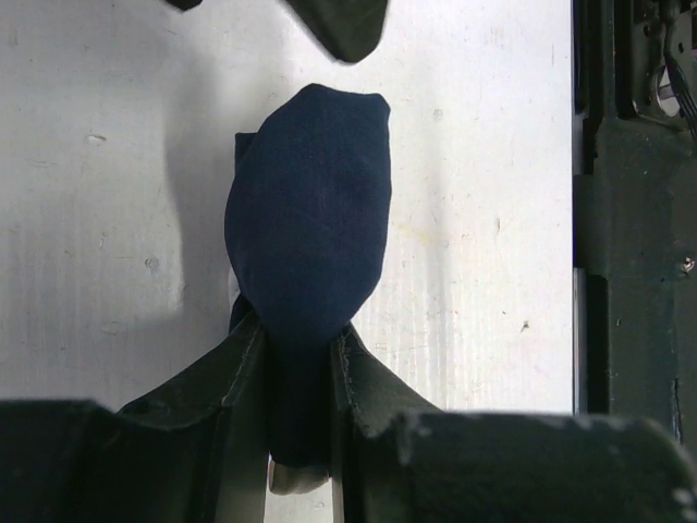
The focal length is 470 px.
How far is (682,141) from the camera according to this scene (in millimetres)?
309

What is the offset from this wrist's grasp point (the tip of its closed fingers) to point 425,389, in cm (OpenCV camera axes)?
(4.6, 3.3, 4.3)

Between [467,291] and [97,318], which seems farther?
[467,291]

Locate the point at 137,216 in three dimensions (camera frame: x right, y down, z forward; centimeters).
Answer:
(-6.2, -1.3, 13.4)

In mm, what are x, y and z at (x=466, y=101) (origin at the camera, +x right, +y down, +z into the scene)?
(51, -69, 208)

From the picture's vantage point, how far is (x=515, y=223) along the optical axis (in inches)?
8.80

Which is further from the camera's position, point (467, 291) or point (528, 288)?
point (528, 288)

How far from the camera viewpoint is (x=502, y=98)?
0.221 m

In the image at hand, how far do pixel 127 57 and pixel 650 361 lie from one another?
309mm

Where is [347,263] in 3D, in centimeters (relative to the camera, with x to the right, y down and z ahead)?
(0.0, 0.0, 11.7)

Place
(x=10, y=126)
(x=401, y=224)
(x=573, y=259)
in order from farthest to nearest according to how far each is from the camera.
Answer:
(x=573, y=259), (x=401, y=224), (x=10, y=126)

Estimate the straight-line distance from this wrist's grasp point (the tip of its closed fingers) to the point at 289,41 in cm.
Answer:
9.6

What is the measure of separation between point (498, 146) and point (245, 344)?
0.528 feet

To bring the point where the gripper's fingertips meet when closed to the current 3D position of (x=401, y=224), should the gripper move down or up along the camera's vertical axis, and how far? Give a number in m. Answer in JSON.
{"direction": "up", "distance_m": 0.033}

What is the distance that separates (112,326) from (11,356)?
0.084 ft

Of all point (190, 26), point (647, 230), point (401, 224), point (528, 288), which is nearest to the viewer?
point (190, 26)

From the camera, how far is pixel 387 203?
5.02 inches

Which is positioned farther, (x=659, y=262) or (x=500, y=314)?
(x=659, y=262)

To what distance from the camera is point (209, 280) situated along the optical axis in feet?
0.475

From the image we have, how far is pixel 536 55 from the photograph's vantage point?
0.235 meters

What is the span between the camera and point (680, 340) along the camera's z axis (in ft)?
0.990

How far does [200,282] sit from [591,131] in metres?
0.228

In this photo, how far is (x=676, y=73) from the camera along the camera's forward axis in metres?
0.289

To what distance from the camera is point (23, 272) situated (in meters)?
0.118

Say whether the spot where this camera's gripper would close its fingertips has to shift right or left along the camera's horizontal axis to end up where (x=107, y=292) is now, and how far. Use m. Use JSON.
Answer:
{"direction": "left", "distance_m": 0.053}

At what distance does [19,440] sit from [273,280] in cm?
8.3
